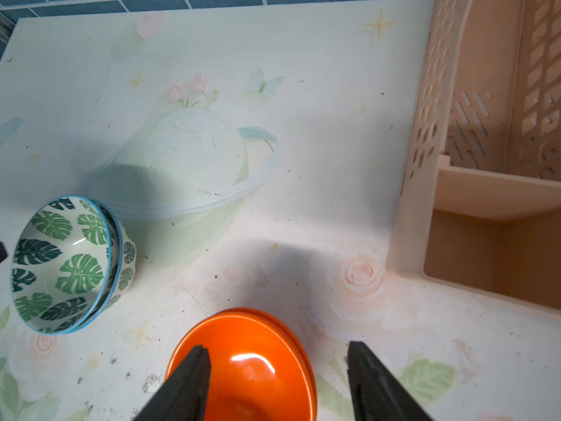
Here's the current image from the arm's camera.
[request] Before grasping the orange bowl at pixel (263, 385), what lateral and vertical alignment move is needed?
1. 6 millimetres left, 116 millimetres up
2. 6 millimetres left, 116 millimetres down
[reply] 2
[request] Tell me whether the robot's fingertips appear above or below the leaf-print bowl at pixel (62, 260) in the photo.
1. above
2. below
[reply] 2
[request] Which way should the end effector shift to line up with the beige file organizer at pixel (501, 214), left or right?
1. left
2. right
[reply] 2
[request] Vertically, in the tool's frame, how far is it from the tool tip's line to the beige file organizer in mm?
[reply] 8 millimetres up
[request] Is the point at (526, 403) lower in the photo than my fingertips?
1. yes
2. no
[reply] 1
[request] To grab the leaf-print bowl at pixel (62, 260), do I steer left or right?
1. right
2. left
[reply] 2
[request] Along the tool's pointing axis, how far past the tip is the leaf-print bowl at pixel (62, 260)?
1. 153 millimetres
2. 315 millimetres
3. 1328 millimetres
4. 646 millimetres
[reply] 1
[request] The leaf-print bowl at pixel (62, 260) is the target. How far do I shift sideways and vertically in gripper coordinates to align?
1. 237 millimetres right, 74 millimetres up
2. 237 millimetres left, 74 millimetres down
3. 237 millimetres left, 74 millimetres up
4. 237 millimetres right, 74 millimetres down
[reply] 2
